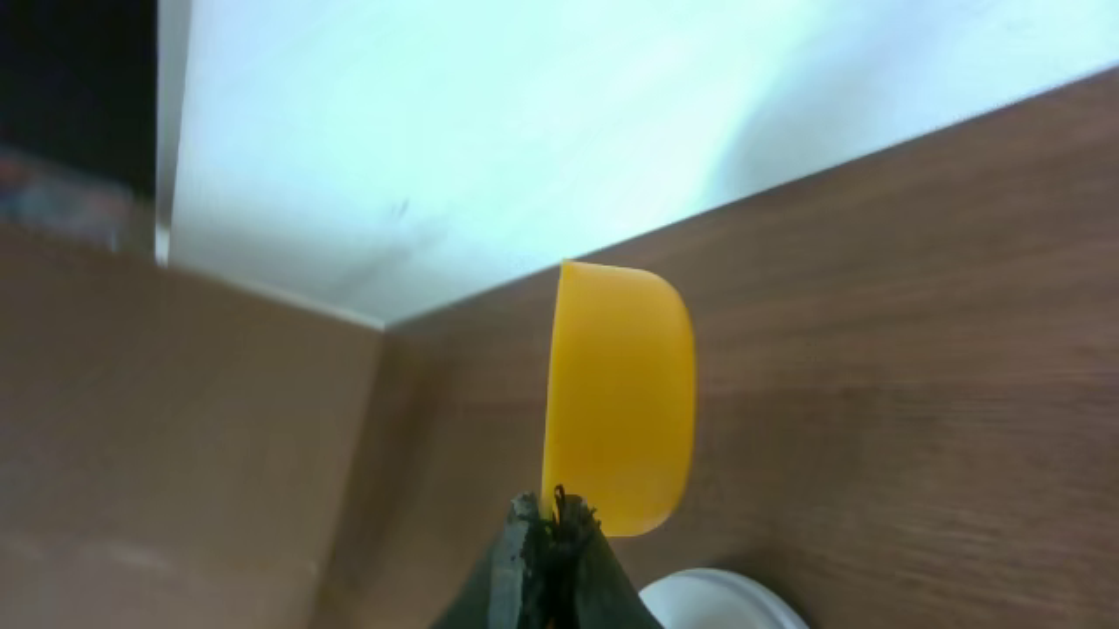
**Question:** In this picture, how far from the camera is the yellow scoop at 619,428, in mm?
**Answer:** 113

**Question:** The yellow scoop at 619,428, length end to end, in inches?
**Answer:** 2.4

